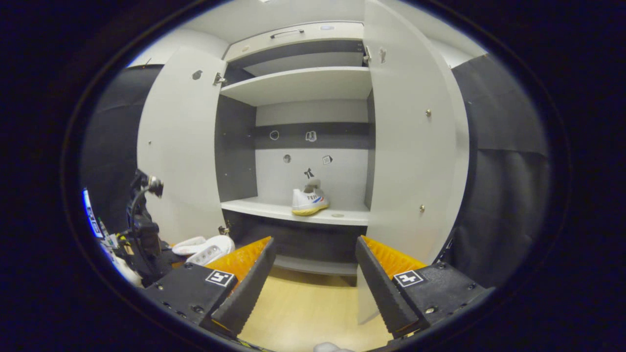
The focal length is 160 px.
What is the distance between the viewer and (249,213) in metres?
0.442

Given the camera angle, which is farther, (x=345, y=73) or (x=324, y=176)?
(x=324, y=176)

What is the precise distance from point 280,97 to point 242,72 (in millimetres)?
235

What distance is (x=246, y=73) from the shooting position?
48.5 centimetres

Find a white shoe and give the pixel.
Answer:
(208, 248)

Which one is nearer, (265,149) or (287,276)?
(287,276)

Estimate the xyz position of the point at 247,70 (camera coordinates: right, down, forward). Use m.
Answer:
(-0.296, -0.544, 0.475)

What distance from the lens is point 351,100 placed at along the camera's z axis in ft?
1.824

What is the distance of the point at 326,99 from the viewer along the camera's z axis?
56.7 centimetres

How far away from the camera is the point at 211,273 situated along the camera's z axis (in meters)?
0.063

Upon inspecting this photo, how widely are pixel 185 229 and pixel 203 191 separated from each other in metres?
0.142

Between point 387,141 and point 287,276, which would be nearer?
point 387,141

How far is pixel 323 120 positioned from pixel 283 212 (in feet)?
1.417

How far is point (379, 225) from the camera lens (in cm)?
27.3

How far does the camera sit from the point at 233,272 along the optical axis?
0.257 feet

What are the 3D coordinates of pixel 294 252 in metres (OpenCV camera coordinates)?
(-0.075, 0.297, 0.512)

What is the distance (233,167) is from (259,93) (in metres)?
0.334

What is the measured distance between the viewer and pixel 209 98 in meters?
0.346
